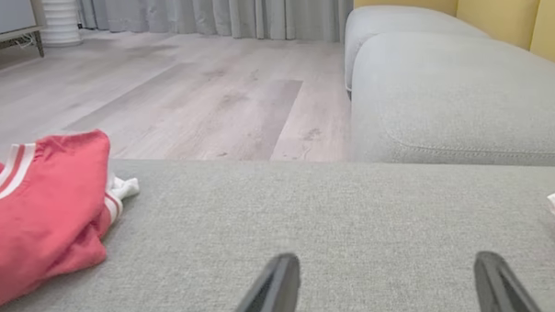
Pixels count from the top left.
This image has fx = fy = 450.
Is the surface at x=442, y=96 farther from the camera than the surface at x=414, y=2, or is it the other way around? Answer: Comparing how far the surface at x=442, y=96 and the surface at x=414, y=2 are from the camera, the farther is the surface at x=414, y=2.
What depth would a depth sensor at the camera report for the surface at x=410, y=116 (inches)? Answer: The distance from the camera to the surface at x=410, y=116 is 27.1 in.
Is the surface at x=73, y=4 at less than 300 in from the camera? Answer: Yes
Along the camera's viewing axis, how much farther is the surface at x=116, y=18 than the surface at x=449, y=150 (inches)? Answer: Relative to the camera, the surface at x=116, y=18 is deeper than the surface at x=449, y=150 by 131.1 in.
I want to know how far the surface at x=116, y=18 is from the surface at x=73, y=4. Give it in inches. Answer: The distance from the surface at x=116, y=18 to the surface at x=73, y=4 is 26.8 in.
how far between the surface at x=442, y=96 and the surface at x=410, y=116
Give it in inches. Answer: In the real scene, the surface at x=442, y=96 and the surface at x=410, y=116 are separated by 3.7 in, point to point.
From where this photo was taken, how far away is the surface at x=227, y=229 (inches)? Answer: The surface at x=227, y=229 is at a depth of 12.5 in.
